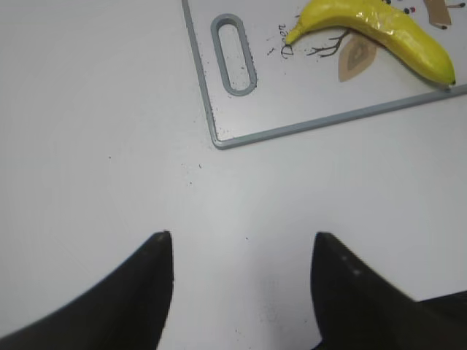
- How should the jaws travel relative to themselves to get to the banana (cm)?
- Right by 14.8 centimetres, then up by 8.2 centimetres, then forward by 31.7 centimetres
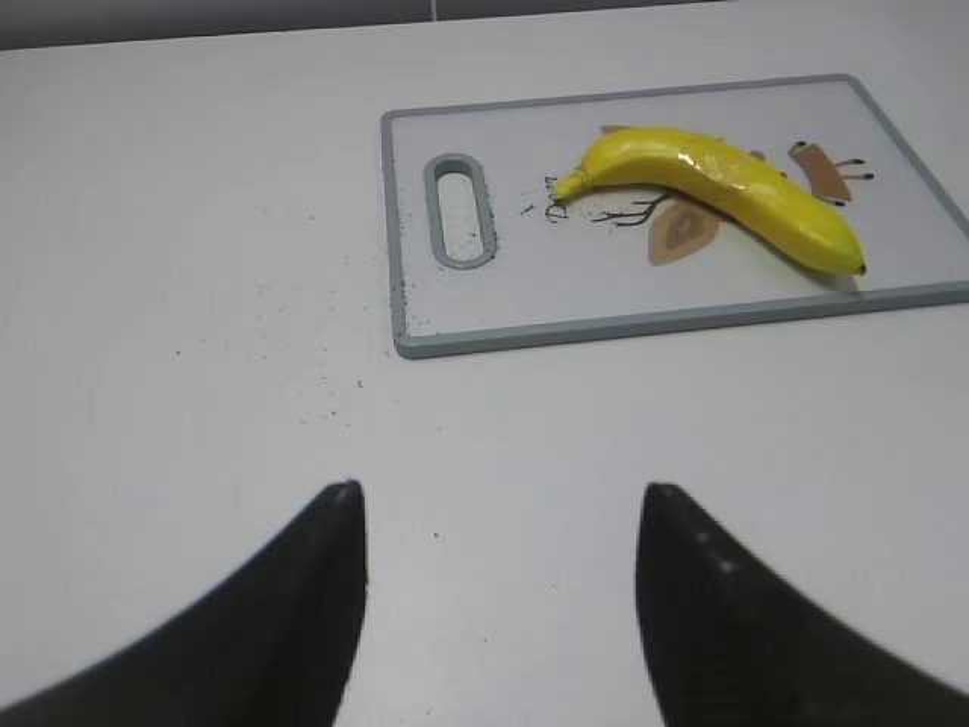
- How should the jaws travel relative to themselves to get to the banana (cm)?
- Right by 12.5 centimetres, then up by 1.4 centimetres, then forward by 36.6 centimetres
